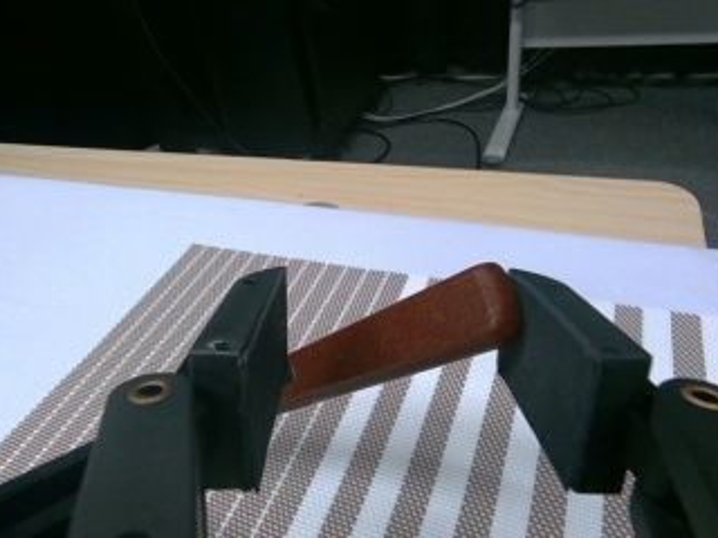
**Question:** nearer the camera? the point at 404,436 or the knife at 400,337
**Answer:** the knife at 400,337

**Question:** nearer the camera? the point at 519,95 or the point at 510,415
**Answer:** the point at 510,415

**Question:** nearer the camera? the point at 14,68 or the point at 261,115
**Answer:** the point at 14,68

